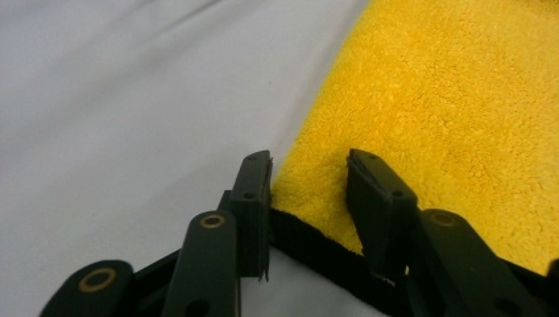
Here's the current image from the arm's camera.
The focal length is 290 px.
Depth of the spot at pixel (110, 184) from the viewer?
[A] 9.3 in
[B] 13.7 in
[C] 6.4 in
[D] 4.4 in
[D]
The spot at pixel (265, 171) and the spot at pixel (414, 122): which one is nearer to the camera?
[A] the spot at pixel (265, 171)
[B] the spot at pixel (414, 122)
[A]
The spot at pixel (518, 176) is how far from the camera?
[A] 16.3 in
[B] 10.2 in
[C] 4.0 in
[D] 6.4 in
[C]
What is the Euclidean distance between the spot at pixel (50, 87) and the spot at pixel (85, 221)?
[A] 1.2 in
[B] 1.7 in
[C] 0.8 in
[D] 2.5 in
[D]
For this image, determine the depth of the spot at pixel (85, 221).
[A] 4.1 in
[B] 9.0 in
[A]
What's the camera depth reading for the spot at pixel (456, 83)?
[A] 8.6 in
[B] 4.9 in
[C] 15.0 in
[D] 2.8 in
[B]
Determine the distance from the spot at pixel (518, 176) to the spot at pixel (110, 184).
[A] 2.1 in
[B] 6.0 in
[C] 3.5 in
[B]
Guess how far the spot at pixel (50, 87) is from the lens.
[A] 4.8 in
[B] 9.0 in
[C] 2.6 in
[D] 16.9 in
[A]
